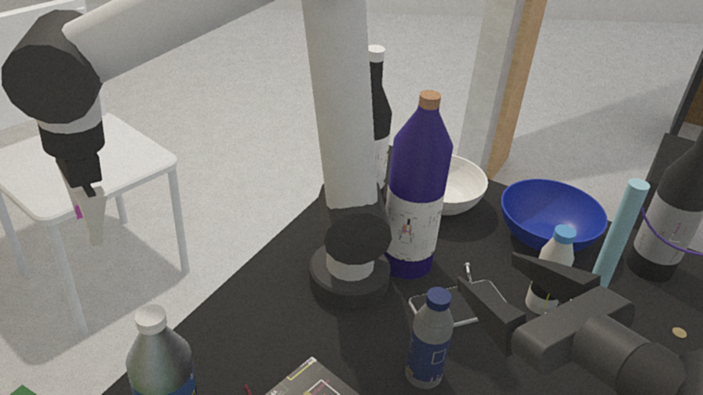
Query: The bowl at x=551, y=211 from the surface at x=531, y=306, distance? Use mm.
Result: Approx. 256 millimetres
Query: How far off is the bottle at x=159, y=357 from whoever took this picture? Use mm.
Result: Approx. 633 millimetres
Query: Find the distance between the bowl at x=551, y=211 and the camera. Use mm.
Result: Approx. 1147 millimetres
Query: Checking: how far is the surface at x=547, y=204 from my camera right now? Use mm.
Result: Approx. 1150 millimetres
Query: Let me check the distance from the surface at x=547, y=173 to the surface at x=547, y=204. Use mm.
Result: Approx. 1690 millimetres
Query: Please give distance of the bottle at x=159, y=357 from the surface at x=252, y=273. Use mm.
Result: Approx. 363 millimetres
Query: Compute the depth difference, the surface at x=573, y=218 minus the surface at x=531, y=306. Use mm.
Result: Approx. 169 millimetres
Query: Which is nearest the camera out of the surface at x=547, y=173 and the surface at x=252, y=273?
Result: The surface at x=252, y=273
